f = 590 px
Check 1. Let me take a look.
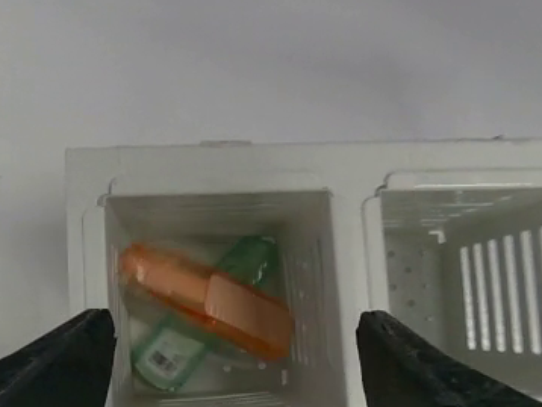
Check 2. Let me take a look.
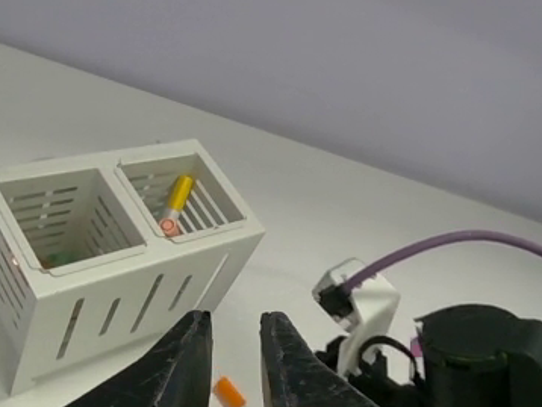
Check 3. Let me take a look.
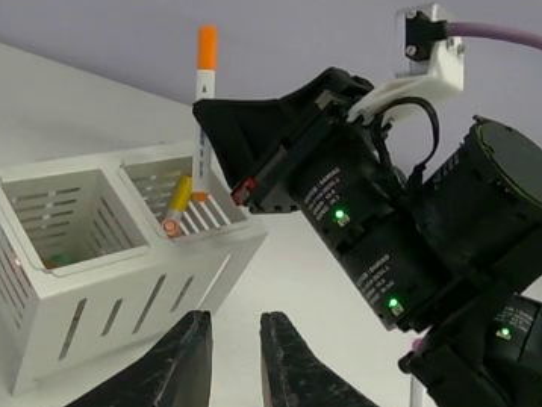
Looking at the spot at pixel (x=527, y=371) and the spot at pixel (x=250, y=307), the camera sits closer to the spot at pixel (x=527, y=371).
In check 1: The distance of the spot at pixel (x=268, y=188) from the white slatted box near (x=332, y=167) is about 1 in.
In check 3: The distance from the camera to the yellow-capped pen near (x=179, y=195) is 20 in.
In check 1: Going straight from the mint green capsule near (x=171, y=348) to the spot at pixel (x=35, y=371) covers 7 in.
